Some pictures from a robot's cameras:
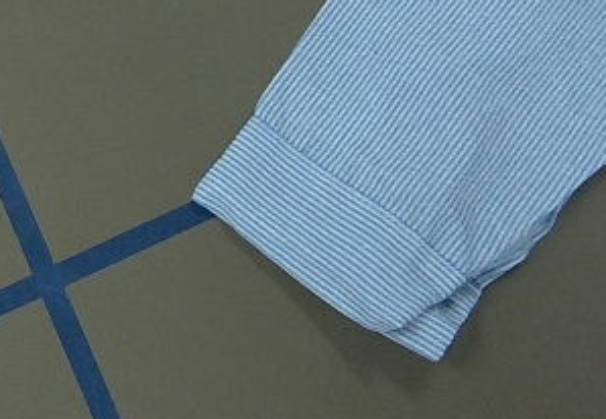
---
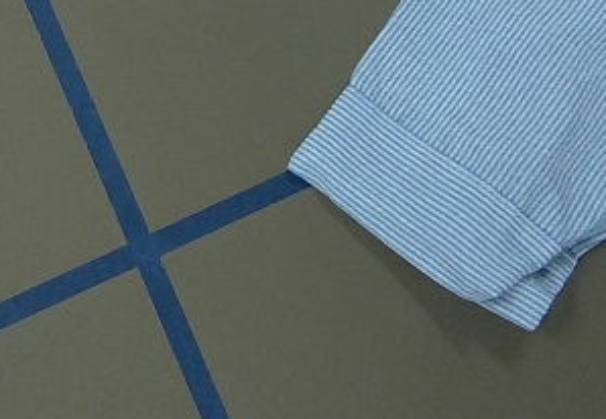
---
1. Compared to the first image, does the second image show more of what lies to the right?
no
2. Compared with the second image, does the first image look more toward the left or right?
right
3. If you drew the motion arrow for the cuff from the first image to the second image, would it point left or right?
right
